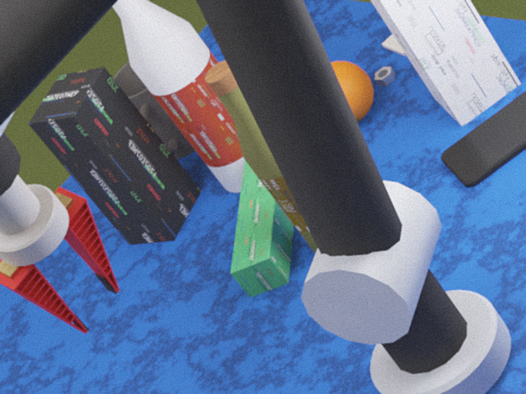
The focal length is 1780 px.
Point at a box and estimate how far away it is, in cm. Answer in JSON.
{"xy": [260, 239], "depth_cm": 178.2}
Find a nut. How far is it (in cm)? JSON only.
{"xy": [385, 76], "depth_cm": 192.6}
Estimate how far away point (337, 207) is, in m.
1.398
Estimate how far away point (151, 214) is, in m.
1.915
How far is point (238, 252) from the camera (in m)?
1.786
